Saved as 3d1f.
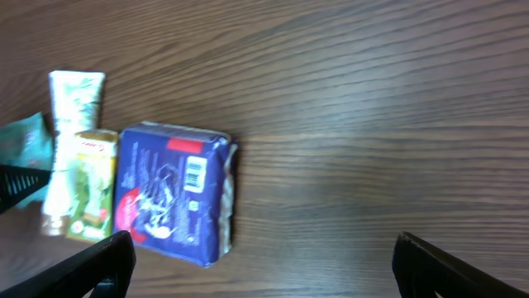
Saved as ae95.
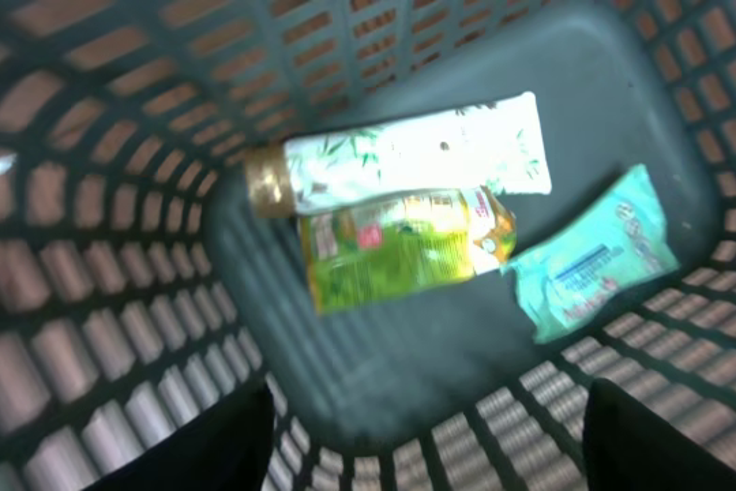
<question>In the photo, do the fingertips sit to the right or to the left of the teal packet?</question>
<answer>Left.</answer>
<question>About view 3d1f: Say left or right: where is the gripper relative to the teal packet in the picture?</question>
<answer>Right.</answer>
